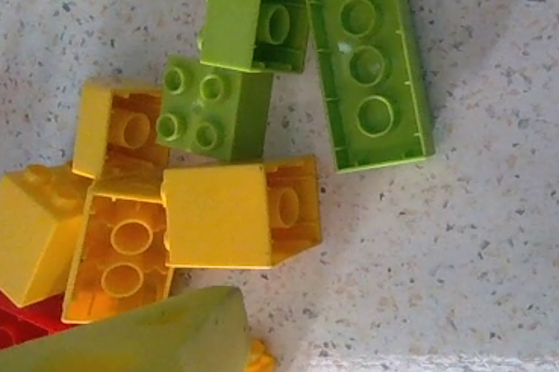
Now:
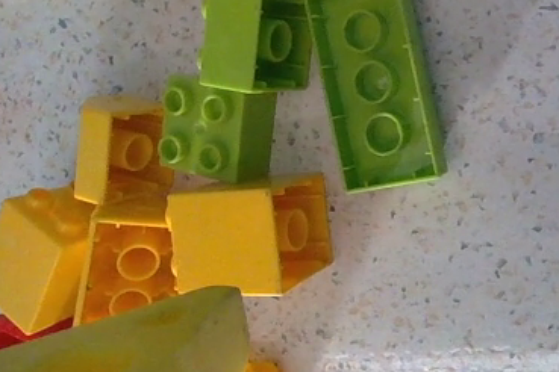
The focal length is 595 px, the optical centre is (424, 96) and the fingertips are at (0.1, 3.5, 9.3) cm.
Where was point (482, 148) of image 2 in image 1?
[469, 133]
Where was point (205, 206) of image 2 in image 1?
[199, 183]
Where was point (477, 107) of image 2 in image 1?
[466, 93]
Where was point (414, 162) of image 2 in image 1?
[403, 144]
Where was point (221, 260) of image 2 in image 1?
[214, 236]
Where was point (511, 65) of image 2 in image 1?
[499, 54]
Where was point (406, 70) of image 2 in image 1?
[399, 55]
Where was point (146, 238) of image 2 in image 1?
[140, 213]
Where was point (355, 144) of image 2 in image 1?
[347, 125]
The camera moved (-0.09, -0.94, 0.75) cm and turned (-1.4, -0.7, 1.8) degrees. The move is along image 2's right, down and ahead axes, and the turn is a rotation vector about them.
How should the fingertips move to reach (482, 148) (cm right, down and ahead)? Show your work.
Same point in image 1: (469, 133)
Lens distortion: small
With the camera's turn undone = (469, 133) rotated by (1.4, 0.7, -1.8) degrees = (477, 117)
Disparity in y = 117 - 148 = -31 px
Pixels from centre = 117 - 96 = 21 px
Depth = (focal length · move down - pixels from centre · move ahead) / disparity = (595 · (-0.94) - 21 · 0.75) / (-31) = (-559.3 - 15.75) / (-31) = -575.05 / (-31) = 18.5 cm
Right of the camera = (x - centre x) · depth / focal length = (482 - 424) · 18.5 / 595 = 1.8 cm
Down from the camera = (y - centre y) · depth / focal length = (148 - 96) · 18.5 / 595 = 1.6 cm
Offset = (right, down, depth) - fingertips = (1.8, 1.6, 18.5) - (0.1, 3.5, 9.3) = (1.7, -1.9, 9.2) cm
Between the fingers? no
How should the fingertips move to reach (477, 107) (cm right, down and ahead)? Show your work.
Same point in image 1: (466, 93)
Lens distortion: small
With the camera's turn undone = (466, 93) rotated by (1.4, 0.7, -1.8) degrees = (473, 77)
Disparity in y = 77 - 107 = -30 px
Pixels from centre = 77 - 96 = -19 px
Depth = (focal length · move down - pixels from centre · move ahead) / disparity = (595 · (-0.94) - (-19) · 0.75) / (-30) = (-559.3 - (-14.25)) / (-30) = -545.05 / (-30) = 18.2 cm
Right of the camera = (x - centre x) · depth / focal length = (477 - 424) · 18.2 / 595 = 1.6 cm
Down from the camera = (y - centre y) · depth / focal length = (107 - 96) · 18.2 / 595 = 0.3 cm
Offset = (right, down, depth) - fingertips = (1.6, 0.3, 18.2) - (0.1, 3.5, 9.3) = (1.5, -3.2, 8.9) cm
Between the fingers? no
